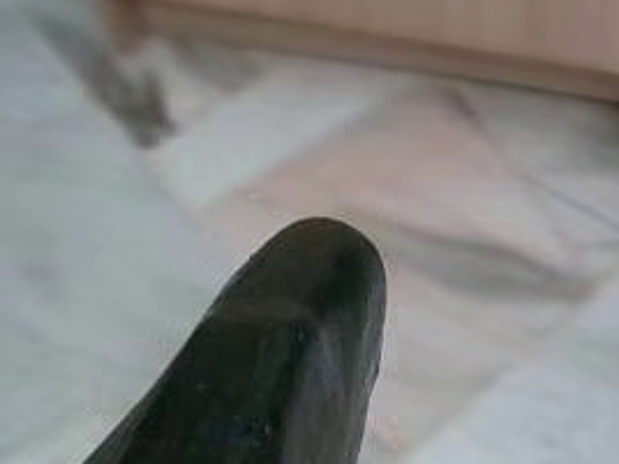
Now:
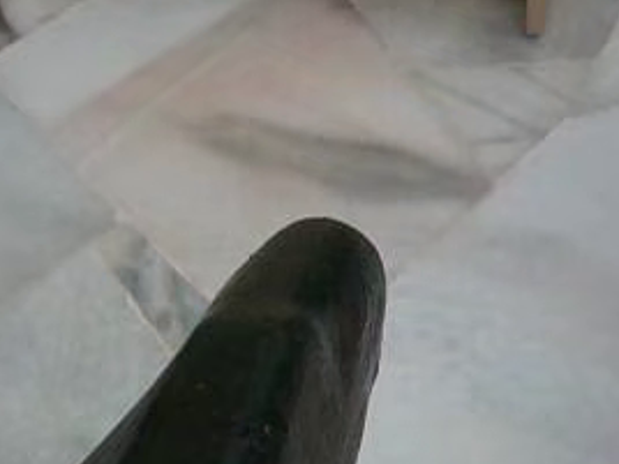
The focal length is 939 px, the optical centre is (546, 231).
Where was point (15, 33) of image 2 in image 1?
[172, 127]
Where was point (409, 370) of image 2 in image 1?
[512, 463]
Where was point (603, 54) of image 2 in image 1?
out of view
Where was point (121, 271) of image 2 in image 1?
hidden
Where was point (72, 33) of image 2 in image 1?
[221, 128]
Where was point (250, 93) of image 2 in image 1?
[376, 191]
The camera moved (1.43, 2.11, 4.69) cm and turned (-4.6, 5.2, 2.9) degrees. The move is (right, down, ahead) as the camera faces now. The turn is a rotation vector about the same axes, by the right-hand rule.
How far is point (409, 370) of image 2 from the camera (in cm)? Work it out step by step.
Same point in image 1: (512, 463)
Lens distortion: small
Corrected for the turn = (512, 463) rotated by (4.6, -5.2, -2.9) degrees = (437, 389)
Shift in x = 437 - 409 = 28 px
Pixels from centre = 437 - 546 = -109 px
Depth = (focal length * move right - pixels from centre * move ahead) / shift = (939 * 1.43 - (-109) * 4.69) / 28 = (1342.77 - (-511.21)) / 28 = 1853.98 / 28 = 66.2 cm
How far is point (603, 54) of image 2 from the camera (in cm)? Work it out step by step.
Same point in image 1: out of view, so can't triangulate
Depth ≈ 84.5 cm
